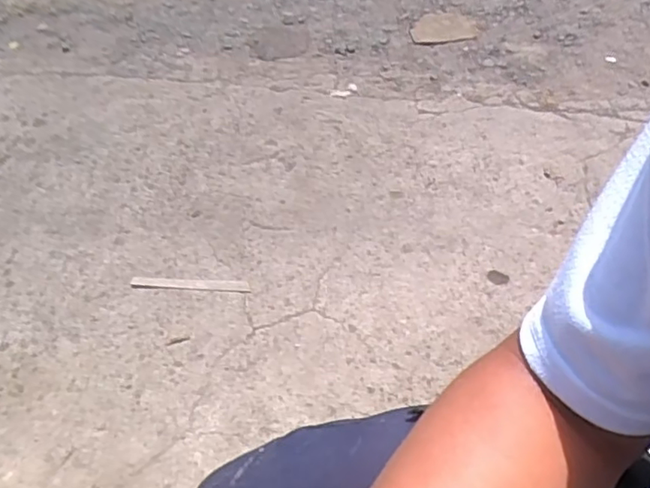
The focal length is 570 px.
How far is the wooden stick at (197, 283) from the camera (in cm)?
95.7
